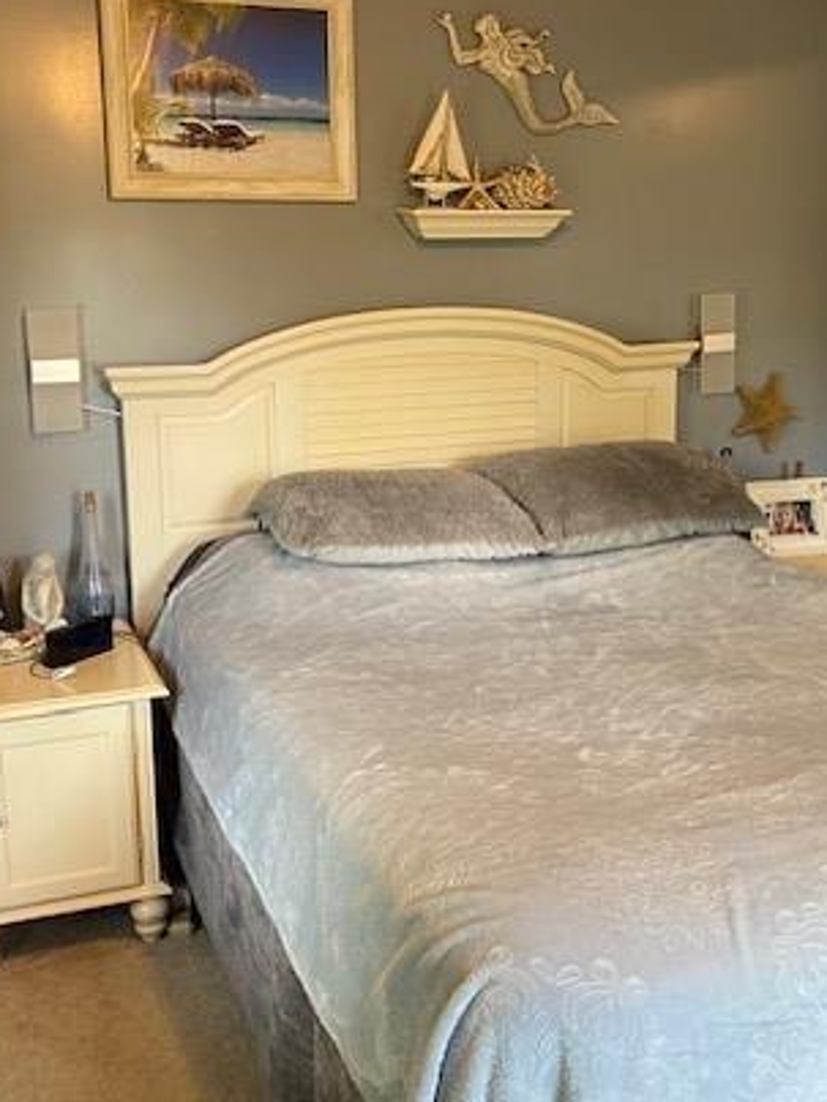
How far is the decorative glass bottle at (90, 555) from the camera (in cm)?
300.2
